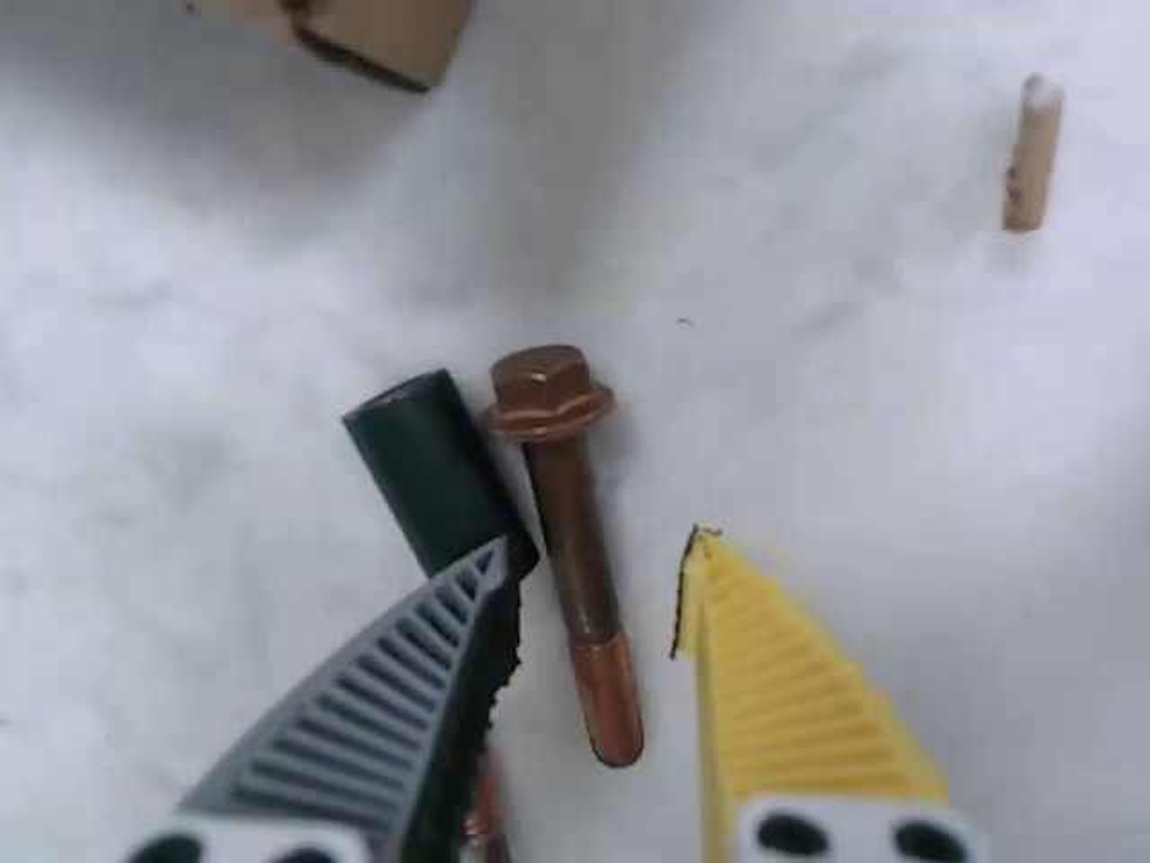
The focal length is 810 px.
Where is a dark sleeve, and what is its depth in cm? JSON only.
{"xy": [433, 471], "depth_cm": 12.6}
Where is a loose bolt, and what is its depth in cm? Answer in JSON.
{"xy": [572, 542], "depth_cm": 13.3}
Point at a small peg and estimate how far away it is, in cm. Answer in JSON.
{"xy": [1028, 151], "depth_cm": 11.6}
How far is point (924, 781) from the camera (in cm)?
8.1
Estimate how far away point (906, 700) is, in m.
0.142
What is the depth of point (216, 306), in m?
0.134
